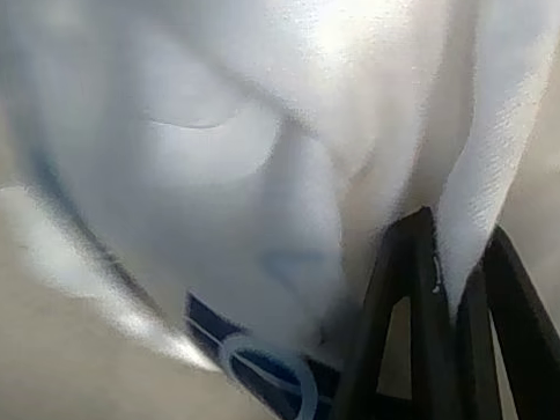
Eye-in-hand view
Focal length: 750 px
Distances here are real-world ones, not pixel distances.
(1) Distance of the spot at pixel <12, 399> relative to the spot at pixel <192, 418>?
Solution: It's about 144 mm.
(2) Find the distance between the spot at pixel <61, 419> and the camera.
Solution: Roughly 634 mm from the viewpoint.
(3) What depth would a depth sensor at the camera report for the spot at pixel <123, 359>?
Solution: Looks like 625 mm.
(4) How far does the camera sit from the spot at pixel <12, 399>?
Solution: I'd say 623 mm.
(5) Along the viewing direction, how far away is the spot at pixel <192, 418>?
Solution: I'd estimate 651 mm.
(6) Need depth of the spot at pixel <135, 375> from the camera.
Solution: It's roughly 630 mm from the lens.
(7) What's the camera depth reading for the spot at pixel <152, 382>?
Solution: Estimated at 635 mm.
